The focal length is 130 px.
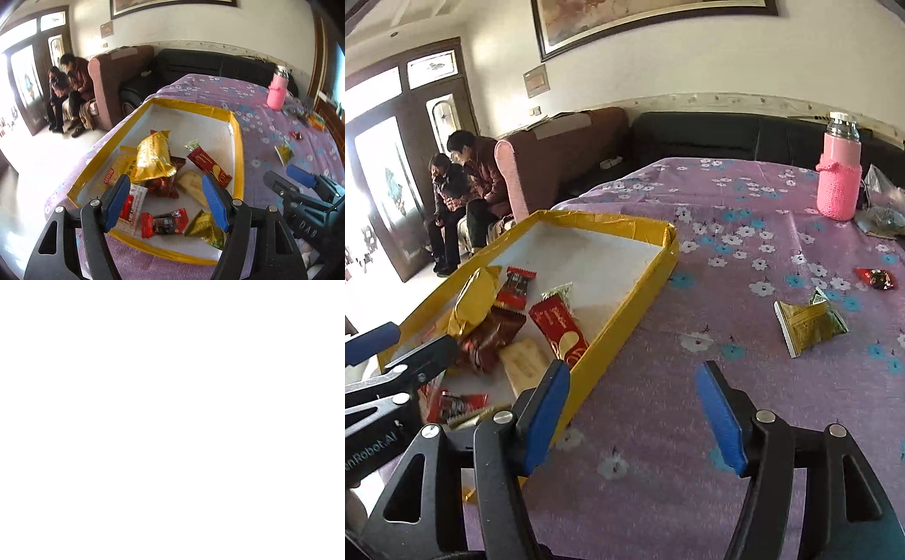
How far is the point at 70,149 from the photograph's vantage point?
1.366 metres

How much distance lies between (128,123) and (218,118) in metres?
0.221

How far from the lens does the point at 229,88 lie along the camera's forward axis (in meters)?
0.537

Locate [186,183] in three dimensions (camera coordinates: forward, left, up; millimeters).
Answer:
(195, -31, -64)

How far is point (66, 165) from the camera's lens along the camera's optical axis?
118.5 cm

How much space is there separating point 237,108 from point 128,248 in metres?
0.436

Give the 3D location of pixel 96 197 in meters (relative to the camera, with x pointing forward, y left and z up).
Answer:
(0.183, 0.114, -0.092)

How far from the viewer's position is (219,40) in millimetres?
1213

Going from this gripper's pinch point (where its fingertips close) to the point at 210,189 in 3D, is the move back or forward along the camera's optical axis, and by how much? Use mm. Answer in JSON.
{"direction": "back", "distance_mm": 39}

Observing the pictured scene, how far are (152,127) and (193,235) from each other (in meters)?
0.249

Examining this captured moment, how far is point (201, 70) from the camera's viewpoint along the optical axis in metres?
1.347

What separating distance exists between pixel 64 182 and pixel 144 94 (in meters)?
1.202

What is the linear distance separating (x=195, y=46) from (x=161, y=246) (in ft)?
6.241

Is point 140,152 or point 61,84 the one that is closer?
point 140,152

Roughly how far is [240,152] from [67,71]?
1.993 meters

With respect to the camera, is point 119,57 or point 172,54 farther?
point 172,54

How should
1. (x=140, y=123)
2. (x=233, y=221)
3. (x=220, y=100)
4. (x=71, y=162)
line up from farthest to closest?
1. (x=71, y=162)
2. (x=220, y=100)
3. (x=140, y=123)
4. (x=233, y=221)

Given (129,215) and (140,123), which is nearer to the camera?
(129,215)

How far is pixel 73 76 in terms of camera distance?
122.8 centimetres

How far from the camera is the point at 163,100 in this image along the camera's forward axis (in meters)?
0.346

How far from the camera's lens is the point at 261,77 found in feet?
3.618

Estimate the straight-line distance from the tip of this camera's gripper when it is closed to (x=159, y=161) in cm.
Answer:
4.1

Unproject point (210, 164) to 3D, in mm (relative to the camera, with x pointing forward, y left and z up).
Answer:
(212, -75, -39)

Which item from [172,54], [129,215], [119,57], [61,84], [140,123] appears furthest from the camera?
[61,84]

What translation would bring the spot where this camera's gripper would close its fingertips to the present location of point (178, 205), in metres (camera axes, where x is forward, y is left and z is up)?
(0.046, -0.017, -0.057)

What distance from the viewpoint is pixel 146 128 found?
313mm

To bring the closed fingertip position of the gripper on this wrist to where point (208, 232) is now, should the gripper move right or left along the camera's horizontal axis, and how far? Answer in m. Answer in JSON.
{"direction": "right", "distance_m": 0.050}
